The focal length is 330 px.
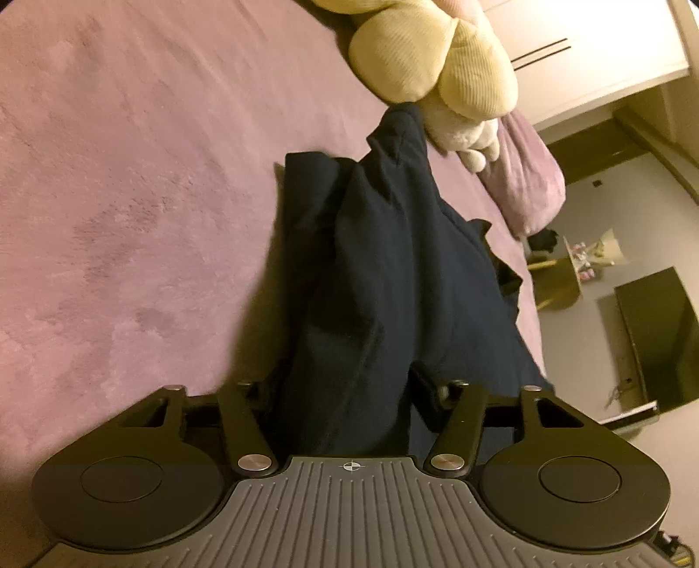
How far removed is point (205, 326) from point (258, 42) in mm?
265

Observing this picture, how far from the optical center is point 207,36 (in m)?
0.177

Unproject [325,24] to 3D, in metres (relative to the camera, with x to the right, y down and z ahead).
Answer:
(-0.039, -0.411, 0.386)

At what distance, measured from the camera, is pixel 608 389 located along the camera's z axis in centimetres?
147.0

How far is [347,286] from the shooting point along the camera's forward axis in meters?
0.130

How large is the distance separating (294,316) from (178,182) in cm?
8.8

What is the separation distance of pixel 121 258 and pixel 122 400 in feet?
0.176

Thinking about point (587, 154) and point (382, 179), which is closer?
point (382, 179)

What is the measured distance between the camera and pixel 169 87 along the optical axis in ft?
0.463

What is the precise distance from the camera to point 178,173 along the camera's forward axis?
0.136 meters

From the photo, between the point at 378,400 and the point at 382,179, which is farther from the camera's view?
the point at 382,179

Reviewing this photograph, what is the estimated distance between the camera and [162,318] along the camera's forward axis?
0.368 ft

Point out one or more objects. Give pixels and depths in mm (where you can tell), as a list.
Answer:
- navy garment (385, 262): 141 mm
- dark box (655, 336)
- wardrobe (568, 44)
- yellow plush (437, 57): 396 mm

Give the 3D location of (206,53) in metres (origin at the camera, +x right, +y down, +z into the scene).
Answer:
(-0.102, -0.167, 0.173)

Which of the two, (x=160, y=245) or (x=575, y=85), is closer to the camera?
(x=160, y=245)

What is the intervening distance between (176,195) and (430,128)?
0.491 m

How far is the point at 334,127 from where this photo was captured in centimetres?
28.0

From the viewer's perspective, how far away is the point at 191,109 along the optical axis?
151mm
